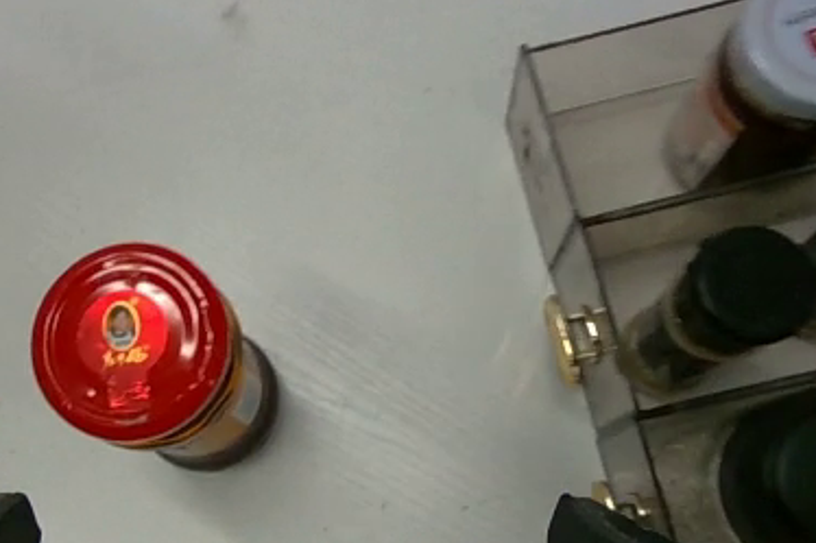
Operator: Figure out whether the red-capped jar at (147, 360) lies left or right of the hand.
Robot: left
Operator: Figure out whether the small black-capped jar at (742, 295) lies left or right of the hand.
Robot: right
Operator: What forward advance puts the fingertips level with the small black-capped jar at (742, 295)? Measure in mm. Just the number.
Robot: 125
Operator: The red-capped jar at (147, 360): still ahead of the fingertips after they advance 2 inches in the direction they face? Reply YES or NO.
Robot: YES
